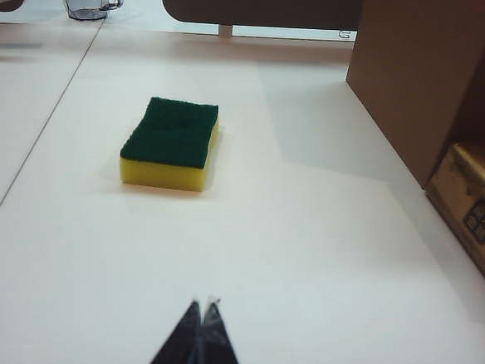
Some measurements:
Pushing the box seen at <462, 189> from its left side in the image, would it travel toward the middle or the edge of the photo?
the edge

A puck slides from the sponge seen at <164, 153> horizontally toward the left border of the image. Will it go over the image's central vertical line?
no

